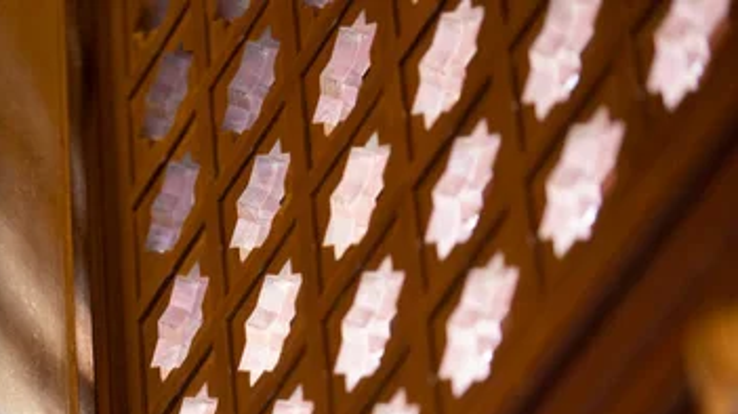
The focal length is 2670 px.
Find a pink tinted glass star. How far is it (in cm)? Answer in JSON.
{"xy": [581, 181], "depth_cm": 97.7}
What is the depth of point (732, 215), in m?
0.903
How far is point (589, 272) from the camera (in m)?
0.939
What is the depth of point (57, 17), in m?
1.227
